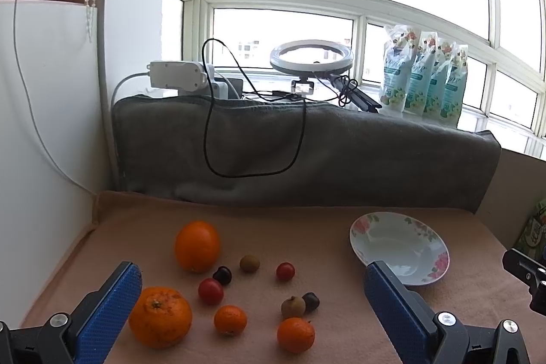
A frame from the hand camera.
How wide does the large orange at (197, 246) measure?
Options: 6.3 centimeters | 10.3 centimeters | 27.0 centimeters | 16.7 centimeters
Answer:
6.3 centimeters
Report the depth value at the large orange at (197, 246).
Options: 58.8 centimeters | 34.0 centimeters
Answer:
34.0 centimeters
